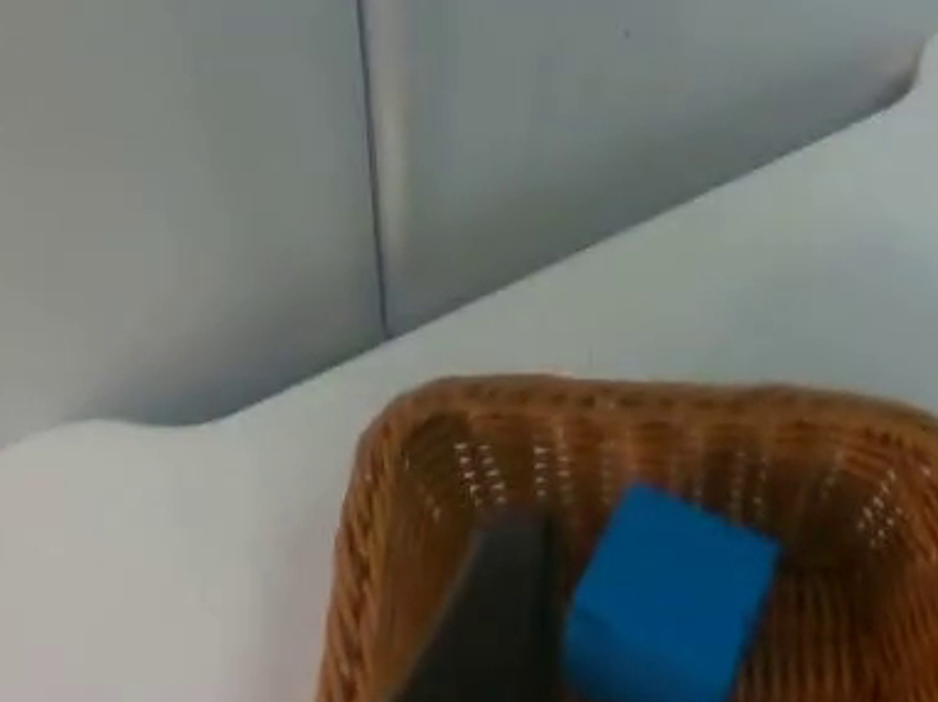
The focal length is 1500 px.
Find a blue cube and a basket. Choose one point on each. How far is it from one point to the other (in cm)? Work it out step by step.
Blue cube: pixel (670, 612), depth ≈ 43.3 cm
Basket: pixel (695, 407), depth ≈ 48.0 cm
Difference in the image plane ≈ 5.3 cm
Depth difference = 48.0 - 43.3 = 4.7 cm
Distance = √(difference in the image plane² + depth difference²) = √(5.3² + 4.7²) = 7.1 cm
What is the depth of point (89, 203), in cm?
48.4
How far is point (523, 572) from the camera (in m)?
0.10
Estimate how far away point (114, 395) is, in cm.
55.3
